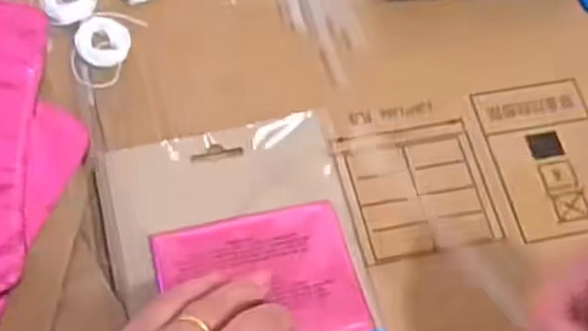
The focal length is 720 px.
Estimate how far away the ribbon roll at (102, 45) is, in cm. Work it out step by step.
Endpoints: (72, 41), (131, 41)
True size: about 3.2 cm
Apparent size = 131 - 72 = 59 px
Depth = focal length * true size / apparent size = 720 * 3.2 / 59 = 39.1 cm
